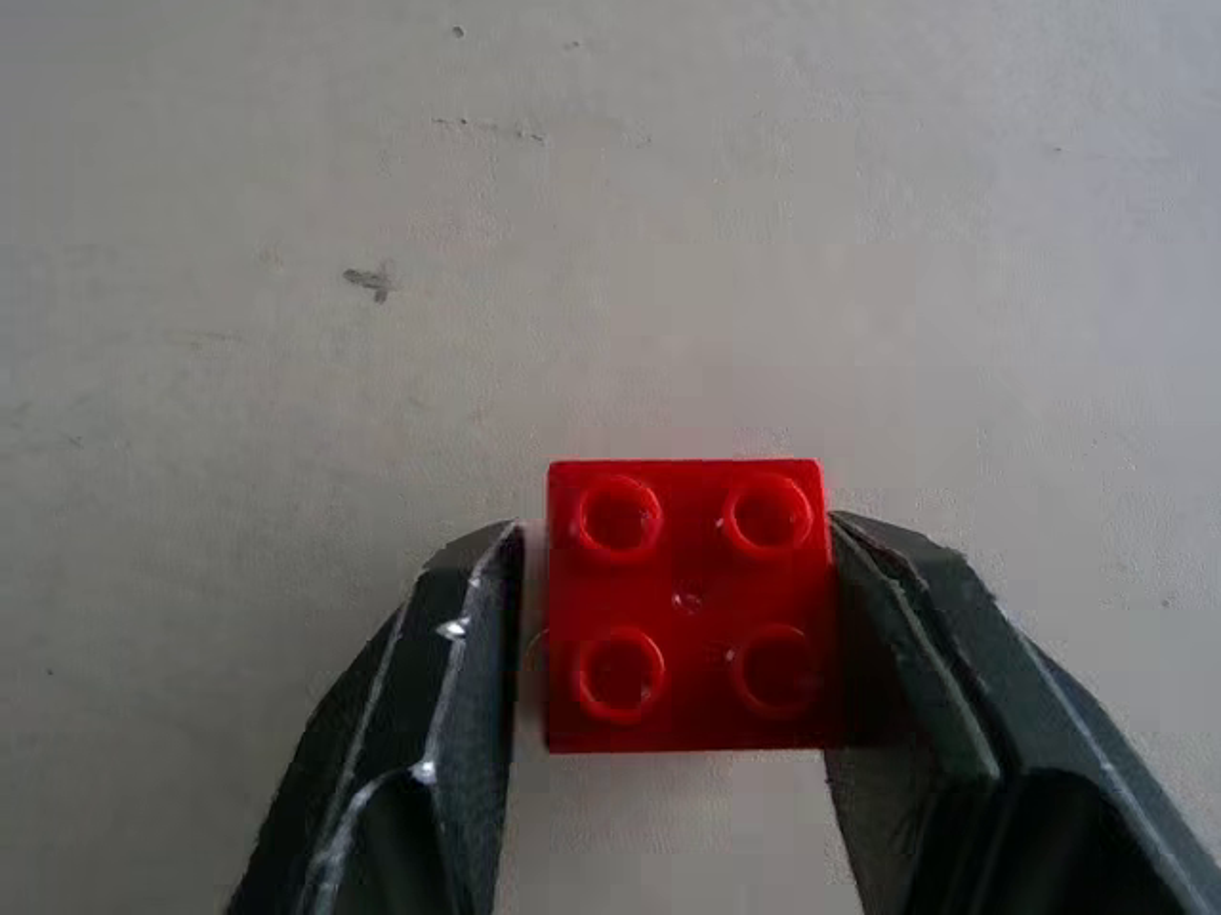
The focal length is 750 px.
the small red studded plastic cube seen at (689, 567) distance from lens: 0.085 m
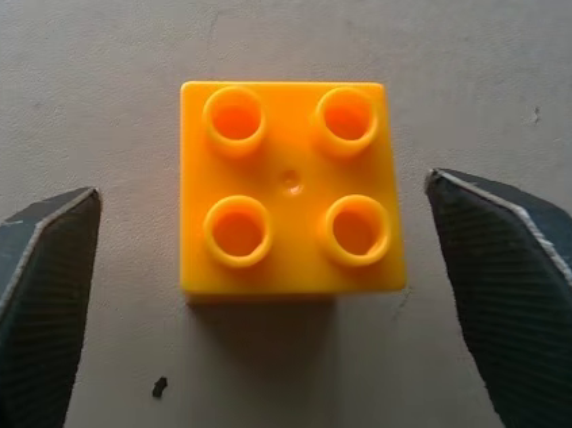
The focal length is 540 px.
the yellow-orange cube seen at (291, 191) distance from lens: 0.091 m
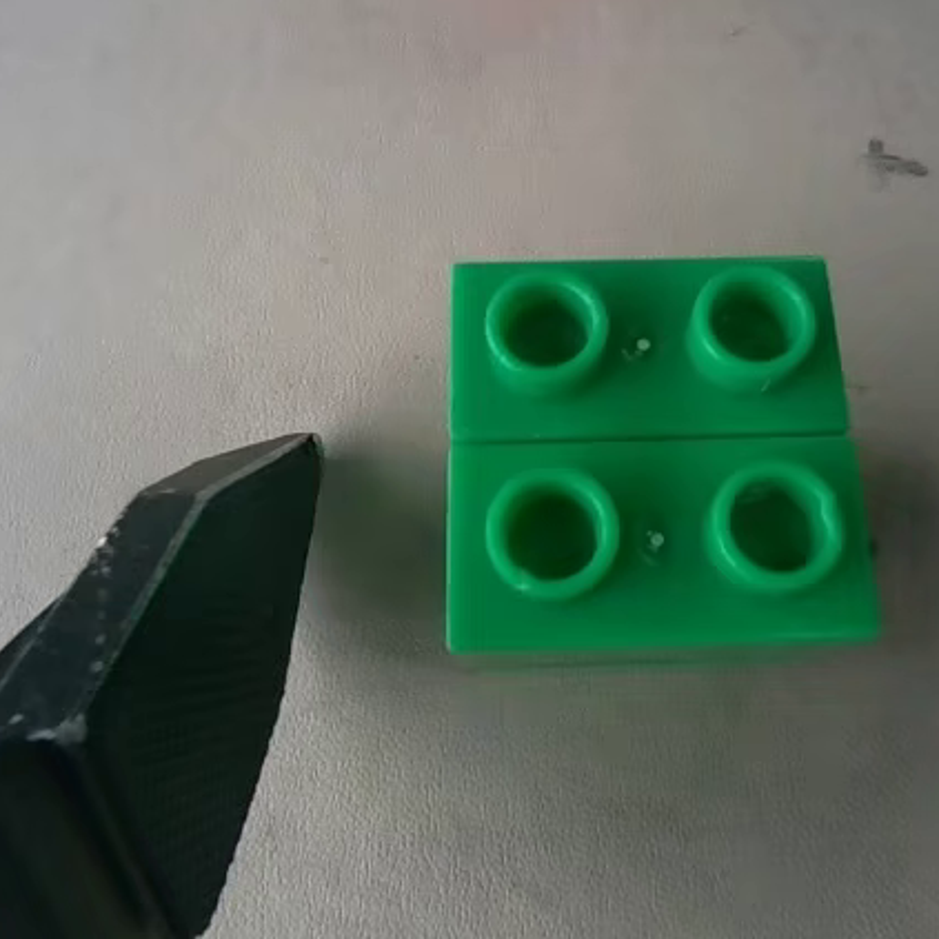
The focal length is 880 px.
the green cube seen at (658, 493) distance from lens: 0.077 m
